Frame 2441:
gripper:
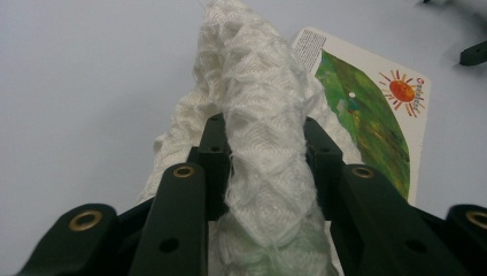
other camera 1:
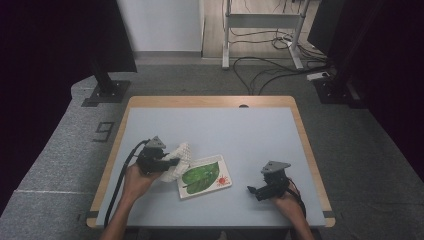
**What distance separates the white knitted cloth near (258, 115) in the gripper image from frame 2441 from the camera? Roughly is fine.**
About 8 cm.

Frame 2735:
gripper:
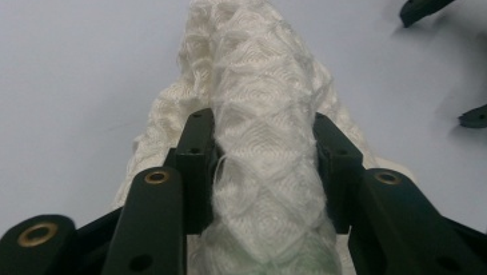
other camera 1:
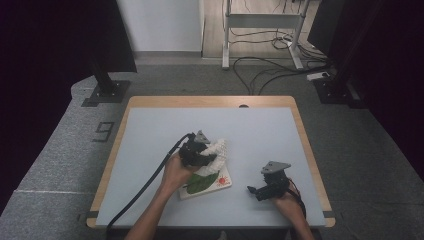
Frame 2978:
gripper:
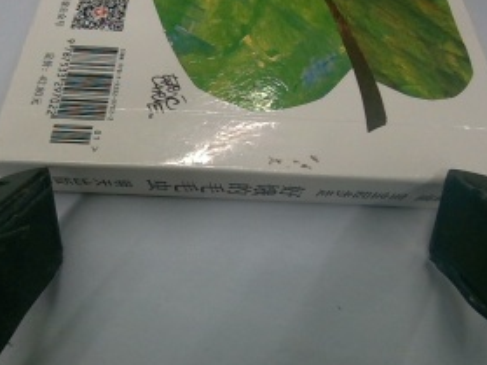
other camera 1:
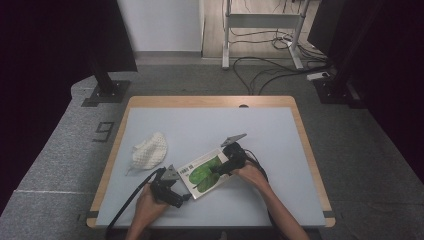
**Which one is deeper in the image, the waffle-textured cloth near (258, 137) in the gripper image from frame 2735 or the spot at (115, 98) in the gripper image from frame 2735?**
The spot at (115, 98) in the gripper image from frame 2735.

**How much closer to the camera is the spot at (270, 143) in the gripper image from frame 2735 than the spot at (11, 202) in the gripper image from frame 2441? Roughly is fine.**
8 cm.

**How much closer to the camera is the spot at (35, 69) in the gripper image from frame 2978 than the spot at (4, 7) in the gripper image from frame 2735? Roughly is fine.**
15 cm.

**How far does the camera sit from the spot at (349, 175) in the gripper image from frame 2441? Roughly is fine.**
About 7 cm.

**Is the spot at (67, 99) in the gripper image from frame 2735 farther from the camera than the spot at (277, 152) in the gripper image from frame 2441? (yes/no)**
Yes.

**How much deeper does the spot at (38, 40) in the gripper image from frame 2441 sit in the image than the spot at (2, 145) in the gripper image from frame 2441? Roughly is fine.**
About 4 cm.

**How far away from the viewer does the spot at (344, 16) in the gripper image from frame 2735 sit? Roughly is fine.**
About 24 cm.

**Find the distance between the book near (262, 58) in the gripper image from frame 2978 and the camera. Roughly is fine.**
About 9 cm.

